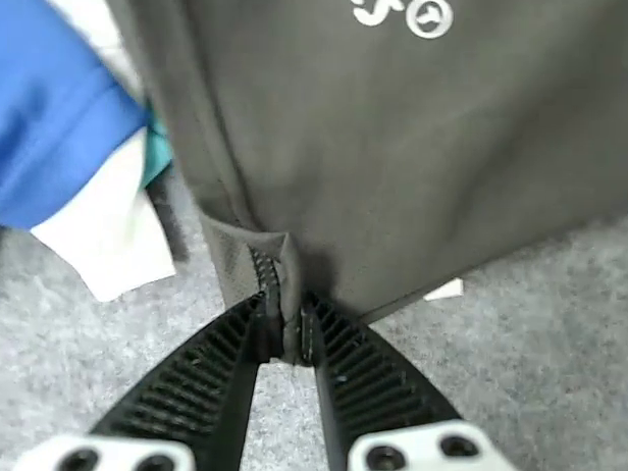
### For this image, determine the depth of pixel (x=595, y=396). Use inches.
About 7.1 in from the camera.

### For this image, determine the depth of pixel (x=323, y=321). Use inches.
About 4.5 in from the camera.

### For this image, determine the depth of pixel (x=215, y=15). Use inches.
About 5.2 in from the camera.

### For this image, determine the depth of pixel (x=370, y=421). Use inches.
About 3.3 in from the camera.

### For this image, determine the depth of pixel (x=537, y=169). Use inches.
About 6.0 in from the camera.

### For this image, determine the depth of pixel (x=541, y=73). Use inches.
About 5.6 in from the camera.

